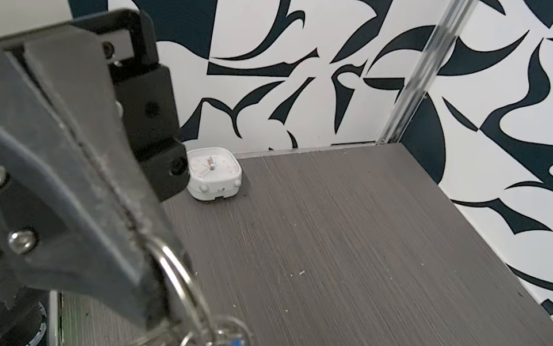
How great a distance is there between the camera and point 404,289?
24.48 inches

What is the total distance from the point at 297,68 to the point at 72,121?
0.688 metres

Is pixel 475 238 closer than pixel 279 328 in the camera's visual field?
No

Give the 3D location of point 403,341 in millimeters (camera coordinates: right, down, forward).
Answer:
(170, 218, 558)

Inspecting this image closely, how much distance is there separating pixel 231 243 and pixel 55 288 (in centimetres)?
49.0

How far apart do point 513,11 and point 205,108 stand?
0.555 meters

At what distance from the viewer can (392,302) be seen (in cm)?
59.8

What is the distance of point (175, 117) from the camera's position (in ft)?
0.495

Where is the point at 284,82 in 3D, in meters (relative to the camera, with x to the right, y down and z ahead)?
(0.009, -0.163, 0.754)

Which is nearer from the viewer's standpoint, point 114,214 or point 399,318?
point 114,214

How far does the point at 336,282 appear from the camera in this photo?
593 mm

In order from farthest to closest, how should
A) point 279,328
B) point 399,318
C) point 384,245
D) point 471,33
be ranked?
point 471,33 > point 384,245 > point 399,318 > point 279,328

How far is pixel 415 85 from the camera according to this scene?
0.879 metres

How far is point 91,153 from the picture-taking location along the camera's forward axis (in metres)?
0.079

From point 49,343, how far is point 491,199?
0.756 metres

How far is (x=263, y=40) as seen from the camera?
67.5 centimetres

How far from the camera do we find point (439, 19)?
0.805 meters

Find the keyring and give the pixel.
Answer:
[176,278]
